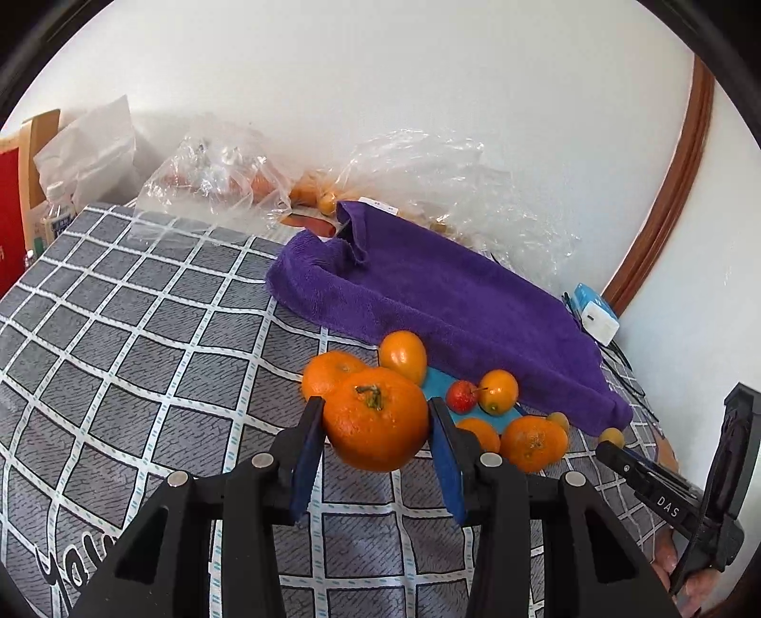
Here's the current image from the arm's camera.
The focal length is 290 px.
Is the big orange mandarin at pixel [376, 412] small enough across to fit a 1.7 centimetres opening? Answer yes or no.
no
In this picture, how far from the camera is the small red fruit? Report lengths in centimetres. No need to be exact. Tell me briefly.
Relative to the camera, the small red fruit sits at a depth of 19 centimetres.
